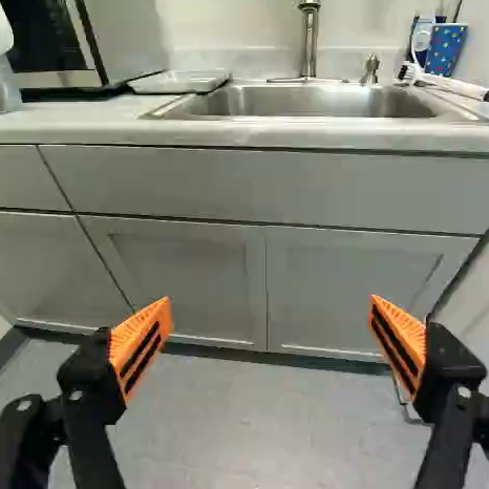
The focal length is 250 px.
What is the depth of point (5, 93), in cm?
52.7
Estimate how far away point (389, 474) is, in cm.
70.2
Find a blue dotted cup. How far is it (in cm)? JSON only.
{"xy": [448, 37], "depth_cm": 63.7}
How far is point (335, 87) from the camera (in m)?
0.764
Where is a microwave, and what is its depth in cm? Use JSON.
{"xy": [82, 37], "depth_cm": 52.5}
